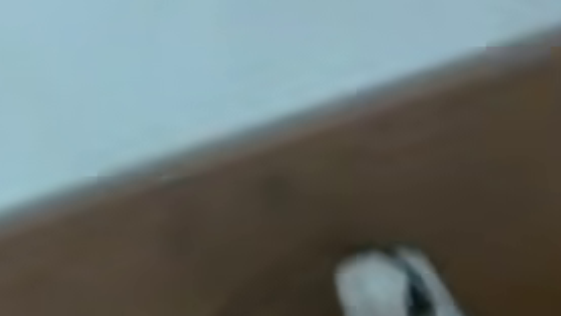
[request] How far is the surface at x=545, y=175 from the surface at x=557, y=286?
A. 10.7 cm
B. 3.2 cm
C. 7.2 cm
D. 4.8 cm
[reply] A
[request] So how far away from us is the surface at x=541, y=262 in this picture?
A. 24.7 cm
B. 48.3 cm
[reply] B
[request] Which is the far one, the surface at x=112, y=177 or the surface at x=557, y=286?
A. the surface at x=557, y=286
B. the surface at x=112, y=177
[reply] B
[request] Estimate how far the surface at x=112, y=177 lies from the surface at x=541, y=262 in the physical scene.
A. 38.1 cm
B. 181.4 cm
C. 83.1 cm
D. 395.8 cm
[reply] A
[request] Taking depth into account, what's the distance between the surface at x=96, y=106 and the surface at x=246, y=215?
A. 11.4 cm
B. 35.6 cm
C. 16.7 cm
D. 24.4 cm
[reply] C
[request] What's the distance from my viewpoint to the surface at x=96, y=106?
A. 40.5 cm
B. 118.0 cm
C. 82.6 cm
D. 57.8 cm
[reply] D
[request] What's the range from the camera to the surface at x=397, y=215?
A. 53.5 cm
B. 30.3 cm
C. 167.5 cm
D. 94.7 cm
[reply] A
